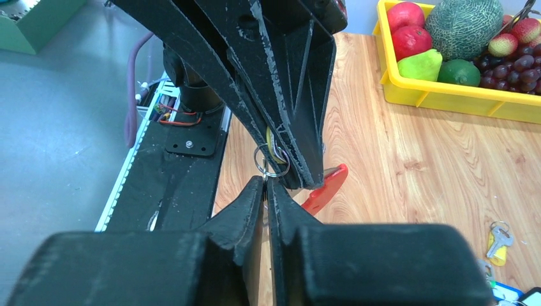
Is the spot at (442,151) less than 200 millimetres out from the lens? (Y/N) N
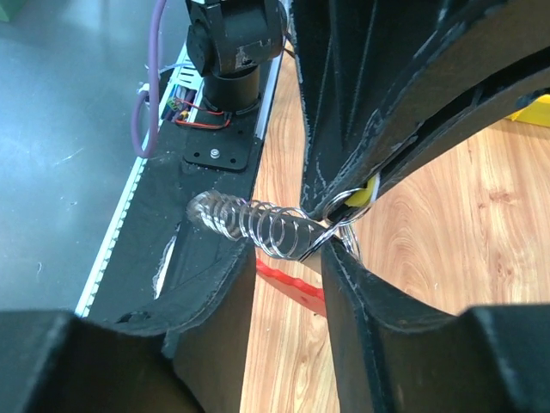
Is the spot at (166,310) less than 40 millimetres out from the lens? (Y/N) N
